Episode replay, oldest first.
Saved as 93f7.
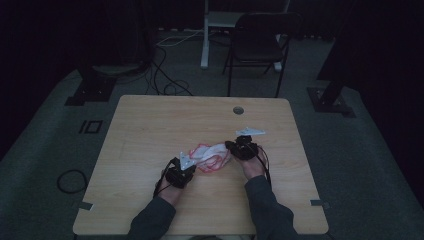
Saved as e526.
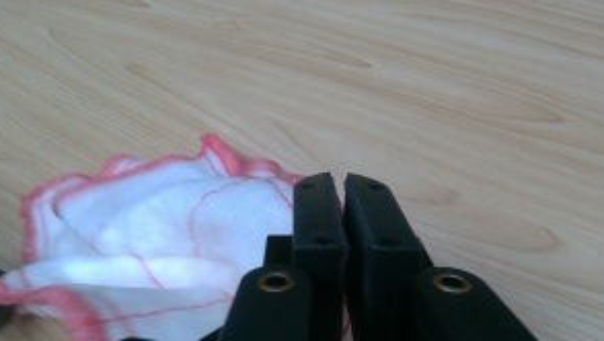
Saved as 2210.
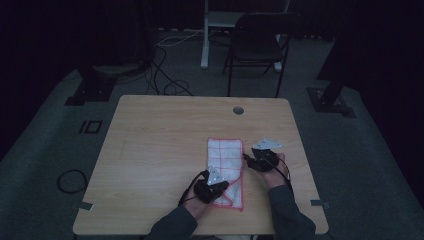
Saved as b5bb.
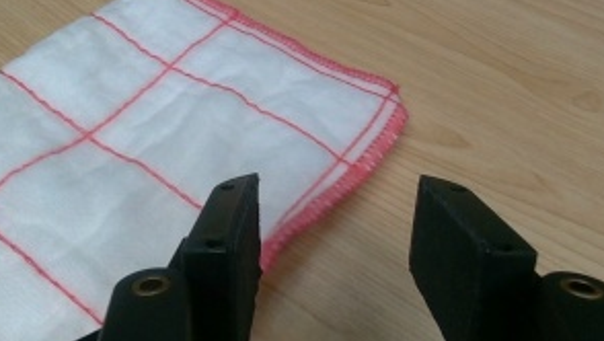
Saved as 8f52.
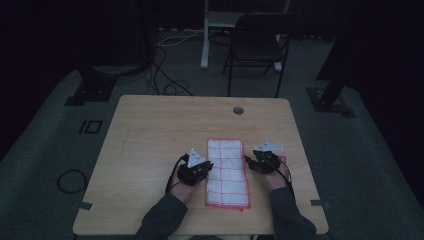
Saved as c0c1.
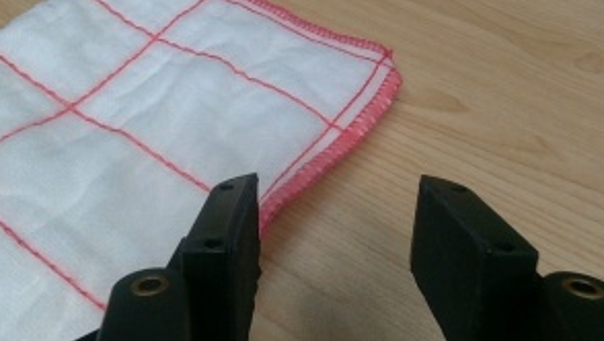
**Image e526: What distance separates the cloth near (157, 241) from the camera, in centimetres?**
17

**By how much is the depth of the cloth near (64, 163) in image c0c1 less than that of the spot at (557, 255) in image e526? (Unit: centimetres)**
3

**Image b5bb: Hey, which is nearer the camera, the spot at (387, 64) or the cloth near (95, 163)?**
cloth near (95, 163)

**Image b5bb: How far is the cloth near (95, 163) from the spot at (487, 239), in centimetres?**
13

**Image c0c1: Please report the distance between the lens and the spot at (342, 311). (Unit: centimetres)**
13

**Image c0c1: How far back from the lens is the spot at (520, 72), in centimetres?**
19

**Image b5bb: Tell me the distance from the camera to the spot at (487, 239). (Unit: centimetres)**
7

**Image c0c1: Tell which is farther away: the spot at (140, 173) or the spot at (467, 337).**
spot at (140, 173)

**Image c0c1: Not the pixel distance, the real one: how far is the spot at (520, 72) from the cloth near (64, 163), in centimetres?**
18

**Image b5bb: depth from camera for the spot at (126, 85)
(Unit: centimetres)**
18

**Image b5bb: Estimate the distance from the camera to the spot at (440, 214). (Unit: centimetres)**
8

